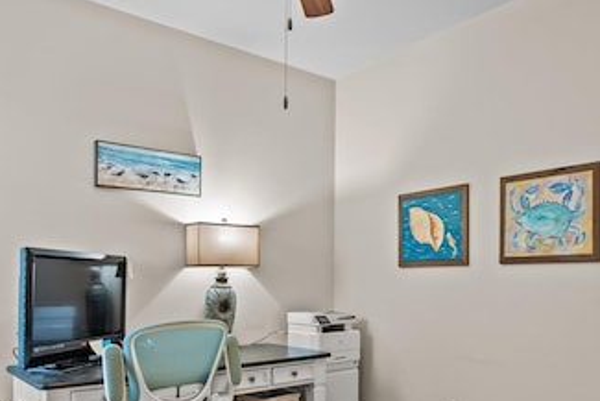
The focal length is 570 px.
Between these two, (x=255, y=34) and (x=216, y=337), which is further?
(x=255, y=34)

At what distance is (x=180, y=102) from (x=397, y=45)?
1.43 metres

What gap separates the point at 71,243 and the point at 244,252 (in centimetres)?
94

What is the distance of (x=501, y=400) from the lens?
293cm

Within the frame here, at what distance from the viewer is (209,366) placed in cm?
269

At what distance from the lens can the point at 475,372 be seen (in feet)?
10.2

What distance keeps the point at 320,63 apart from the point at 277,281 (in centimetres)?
157

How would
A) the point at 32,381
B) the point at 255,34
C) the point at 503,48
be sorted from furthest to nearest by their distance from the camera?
the point at 255,34 > the point at 503,48 > the point at 32,381

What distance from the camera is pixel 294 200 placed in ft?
13.9

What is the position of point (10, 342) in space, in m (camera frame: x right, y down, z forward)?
(-1.44, 0.74, 3.10)

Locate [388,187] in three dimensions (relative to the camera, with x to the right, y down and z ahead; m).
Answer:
(0.62, -0.08, 3.93)

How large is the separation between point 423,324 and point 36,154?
7.77 feet

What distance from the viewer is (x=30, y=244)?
10.6ft

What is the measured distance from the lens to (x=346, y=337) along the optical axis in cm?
378

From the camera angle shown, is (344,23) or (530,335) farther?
(344,23)

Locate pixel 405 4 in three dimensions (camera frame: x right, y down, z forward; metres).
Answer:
(0.60, -1.07, 3.29)

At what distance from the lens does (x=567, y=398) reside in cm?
259

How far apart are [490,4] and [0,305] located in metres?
3.02

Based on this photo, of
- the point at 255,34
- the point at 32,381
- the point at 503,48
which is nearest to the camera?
the point at 32,381

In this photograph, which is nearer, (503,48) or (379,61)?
(503,48)

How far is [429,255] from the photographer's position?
3.51m

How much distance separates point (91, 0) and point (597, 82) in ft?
9.01

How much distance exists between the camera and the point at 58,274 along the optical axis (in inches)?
115
